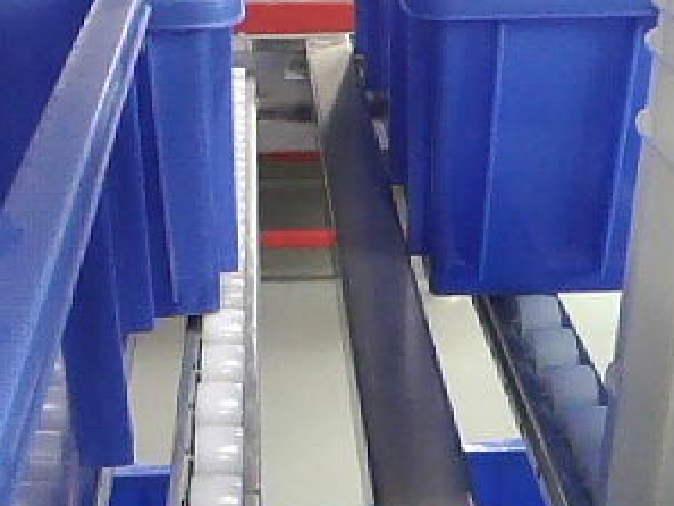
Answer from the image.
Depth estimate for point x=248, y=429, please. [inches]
about 19.2in
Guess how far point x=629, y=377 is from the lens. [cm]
about 35.0cm
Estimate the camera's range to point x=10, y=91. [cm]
about 55.9cm
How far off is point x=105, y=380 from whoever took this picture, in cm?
about 46.1cm
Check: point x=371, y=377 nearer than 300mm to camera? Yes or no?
no
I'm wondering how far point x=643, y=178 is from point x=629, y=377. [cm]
about 6.2cm
